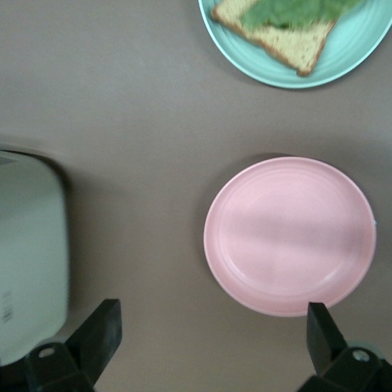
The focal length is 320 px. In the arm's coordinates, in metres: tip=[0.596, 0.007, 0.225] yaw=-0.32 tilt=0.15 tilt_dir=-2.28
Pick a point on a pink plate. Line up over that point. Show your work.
Pink plate: pixel (289, 235)
Going straight down, the gripper lands at: (236, 208)
Offset right in the picture ≈ 0.065 m
Offset up in the picture ≈ -0.036 m
Picture right, in the arm's axes = (cos(yaw), sin(yaw)) = (cos(-0.32), sin(-0.32)) = (0.949, -0.315)
Picture up, in the arm's axes = (-sin(yaw), cos(yaw)) = (0.315, 0.949)
Move = offset right * picture right + offset up * picture up = 0.065 * (0.949, -0.315) + (-0.036) * (0.315, 0.949) = (0.050, -0.055) m
Target = tip + move = (0.596, 0.007) + (0.050, -0.055) = (0.646, -0.048) m
Length of the move = sqrt(0.050^2 + (-0.055)^2) = 0.074 m
Lined up to begin with (within 0.02 m)? 0.074 >= 0.02, so no
